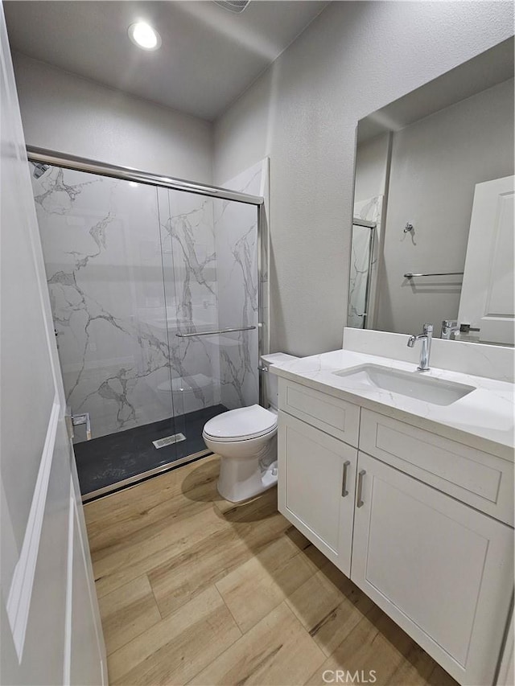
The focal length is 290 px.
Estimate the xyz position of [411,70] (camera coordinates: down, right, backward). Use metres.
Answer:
(-1.13, 0.64, -1.22)

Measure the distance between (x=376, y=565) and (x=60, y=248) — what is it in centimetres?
252

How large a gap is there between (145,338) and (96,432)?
818 mm

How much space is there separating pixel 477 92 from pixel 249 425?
1734mm

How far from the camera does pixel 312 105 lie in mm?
1638

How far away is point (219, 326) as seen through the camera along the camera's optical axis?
8.46 feet

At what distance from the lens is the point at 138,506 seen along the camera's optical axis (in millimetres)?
1689

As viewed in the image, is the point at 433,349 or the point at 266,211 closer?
the point at 433,349

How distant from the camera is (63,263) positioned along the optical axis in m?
2.08

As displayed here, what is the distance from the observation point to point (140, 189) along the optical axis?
7.18 feet

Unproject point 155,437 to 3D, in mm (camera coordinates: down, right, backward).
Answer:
(744, -805, -2318)

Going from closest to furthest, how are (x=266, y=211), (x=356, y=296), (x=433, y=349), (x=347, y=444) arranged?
(x=347, y=444), (x=433, y=349), (x=356, y=296), (x=266, y=211)

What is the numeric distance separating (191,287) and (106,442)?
138 centimetres

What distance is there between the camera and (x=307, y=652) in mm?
1017

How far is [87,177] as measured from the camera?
2.07 meters

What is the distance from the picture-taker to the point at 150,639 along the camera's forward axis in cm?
106

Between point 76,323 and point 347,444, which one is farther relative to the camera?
point 76,323

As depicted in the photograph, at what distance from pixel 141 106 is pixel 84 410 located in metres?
2.32

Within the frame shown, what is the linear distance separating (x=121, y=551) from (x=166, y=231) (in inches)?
81.3

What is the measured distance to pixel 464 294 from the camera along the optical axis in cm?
117

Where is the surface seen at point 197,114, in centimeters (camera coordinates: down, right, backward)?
(-186, -49, -238)

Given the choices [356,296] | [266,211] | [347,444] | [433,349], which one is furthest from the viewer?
[266,211]
